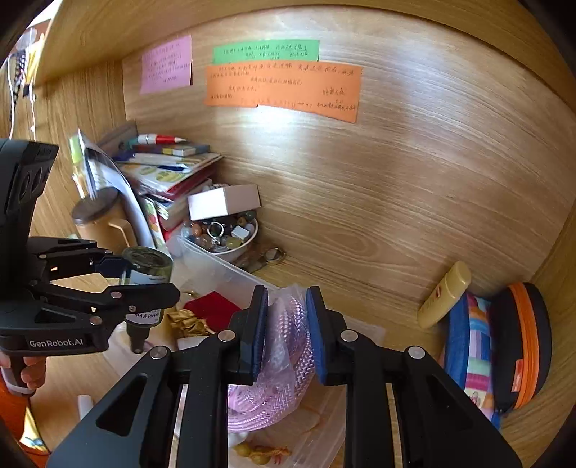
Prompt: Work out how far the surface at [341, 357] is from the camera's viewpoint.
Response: 7.2 centimeters

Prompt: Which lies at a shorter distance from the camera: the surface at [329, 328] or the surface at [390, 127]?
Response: The surface at [329, 328]

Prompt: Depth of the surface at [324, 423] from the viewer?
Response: 16.2 centimeters

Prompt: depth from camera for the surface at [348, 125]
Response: 20.7 centimeters

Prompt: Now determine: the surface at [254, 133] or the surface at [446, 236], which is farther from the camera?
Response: The surface at [254, 133]

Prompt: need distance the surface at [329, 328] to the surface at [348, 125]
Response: 20.6 centimeters

